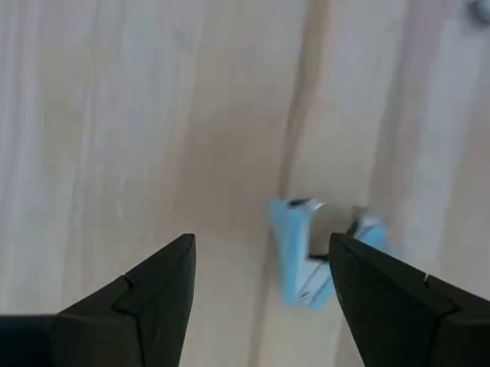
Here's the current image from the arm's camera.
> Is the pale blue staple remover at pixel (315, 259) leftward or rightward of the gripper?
right
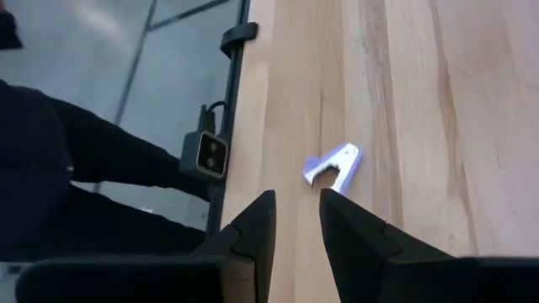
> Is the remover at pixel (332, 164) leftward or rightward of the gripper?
right
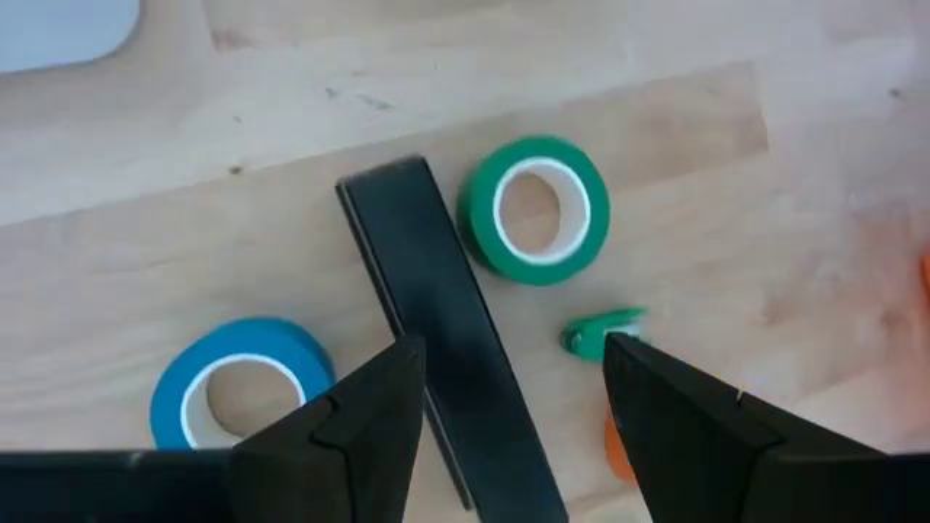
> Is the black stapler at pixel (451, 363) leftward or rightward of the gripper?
left
